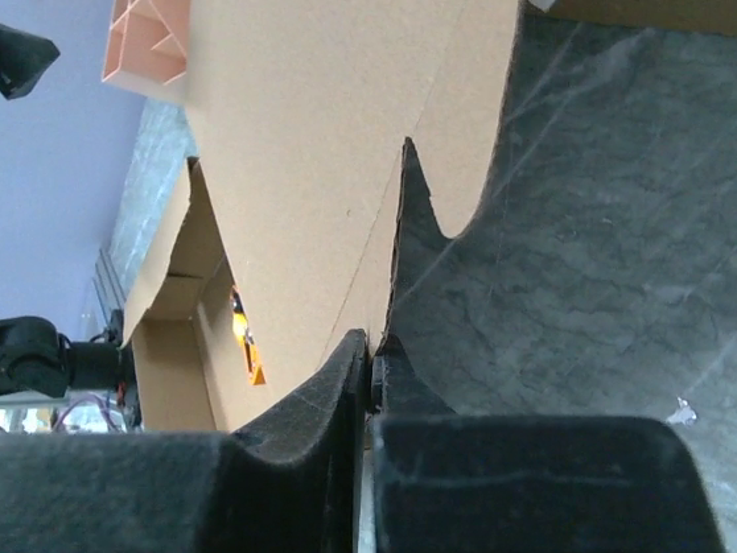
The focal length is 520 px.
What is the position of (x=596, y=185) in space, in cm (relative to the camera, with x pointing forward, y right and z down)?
(21.4, 9.6, -3.9)

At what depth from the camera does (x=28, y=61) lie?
16.88 inches

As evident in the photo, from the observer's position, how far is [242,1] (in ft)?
0.903

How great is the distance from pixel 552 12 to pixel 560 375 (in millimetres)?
166

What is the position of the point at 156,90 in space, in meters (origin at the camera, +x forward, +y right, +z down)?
(0.605, -0.242, -0.213)

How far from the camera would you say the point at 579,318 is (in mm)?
213

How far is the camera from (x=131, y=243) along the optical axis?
0.771 m

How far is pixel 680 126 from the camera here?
189mm

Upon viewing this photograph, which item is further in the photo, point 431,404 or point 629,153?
point 629,153

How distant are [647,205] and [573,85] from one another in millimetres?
69

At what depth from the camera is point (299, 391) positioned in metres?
0.099

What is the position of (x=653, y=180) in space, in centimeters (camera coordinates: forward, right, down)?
(19.6, 11.1, -3.8)

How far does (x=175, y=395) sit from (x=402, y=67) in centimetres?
40.2

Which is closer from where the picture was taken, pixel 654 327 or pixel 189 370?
pixel 654 327

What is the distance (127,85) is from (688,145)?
0.601m

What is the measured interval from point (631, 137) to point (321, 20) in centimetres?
13.0

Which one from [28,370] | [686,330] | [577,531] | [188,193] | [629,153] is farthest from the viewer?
[28,370]

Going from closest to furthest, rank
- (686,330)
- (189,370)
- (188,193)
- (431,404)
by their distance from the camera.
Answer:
(431,404), (686,330), (188,193), (189,370)

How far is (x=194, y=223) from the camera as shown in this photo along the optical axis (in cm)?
41.9

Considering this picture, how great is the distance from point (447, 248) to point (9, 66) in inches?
15.45

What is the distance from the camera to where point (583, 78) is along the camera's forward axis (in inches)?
8.85

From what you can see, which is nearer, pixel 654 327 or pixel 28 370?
pixel 654 327

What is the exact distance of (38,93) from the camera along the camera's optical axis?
75.8 centimetres
